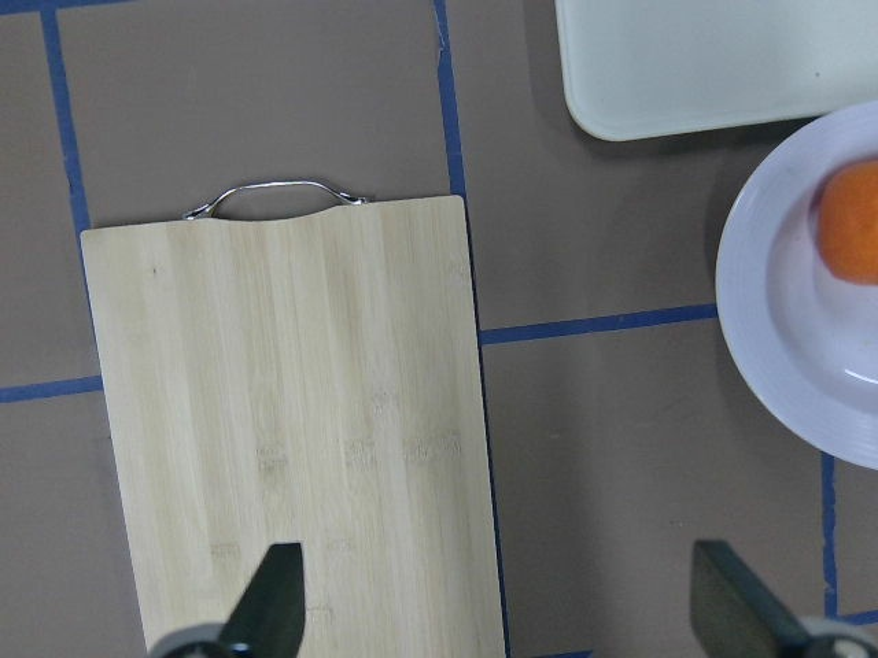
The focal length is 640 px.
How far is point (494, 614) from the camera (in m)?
0.444
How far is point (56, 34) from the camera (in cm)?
39.8
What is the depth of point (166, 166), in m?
0.409
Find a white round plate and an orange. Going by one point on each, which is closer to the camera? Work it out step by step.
White round plate: pixel (800, 328), depth ≈ 42.6 cm
Orange: pixel (848, 204), depth ≈ 37.8 cm
Compare the depths: 37.8 < 42.6
Answer: orange
